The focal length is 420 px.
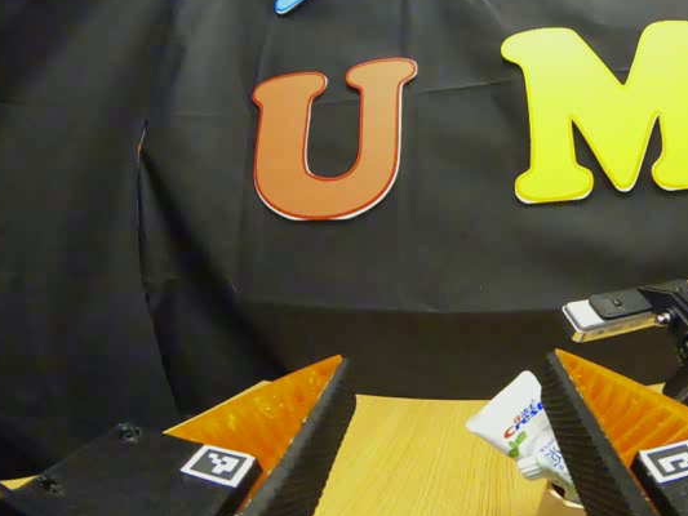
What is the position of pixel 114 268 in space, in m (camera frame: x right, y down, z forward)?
(-0.408, 0.042, 0.647)

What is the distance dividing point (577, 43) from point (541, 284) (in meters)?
0.416

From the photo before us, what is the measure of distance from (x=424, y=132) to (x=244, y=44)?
417 millimetres

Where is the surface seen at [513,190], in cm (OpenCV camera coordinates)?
(22.8, -10.2, 51.9)

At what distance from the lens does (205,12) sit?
0.683 m

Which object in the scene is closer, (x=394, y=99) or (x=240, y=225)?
(x=394, y=99)

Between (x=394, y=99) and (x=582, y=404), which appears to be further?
(x=394, y=99)

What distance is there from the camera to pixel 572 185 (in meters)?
0.484

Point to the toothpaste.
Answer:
[519, 437]

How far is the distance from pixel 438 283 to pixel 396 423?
23.1 cm

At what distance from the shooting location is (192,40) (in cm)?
67.9

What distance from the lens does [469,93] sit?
21.13 inches

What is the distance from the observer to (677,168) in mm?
418

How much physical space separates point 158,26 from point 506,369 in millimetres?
958

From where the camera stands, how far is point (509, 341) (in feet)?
1.744

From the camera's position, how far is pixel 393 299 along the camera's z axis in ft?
1.899

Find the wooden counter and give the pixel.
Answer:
[407, 502]

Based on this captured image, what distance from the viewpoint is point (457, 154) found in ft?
1.789

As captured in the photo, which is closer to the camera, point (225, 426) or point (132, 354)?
point (225, 426)
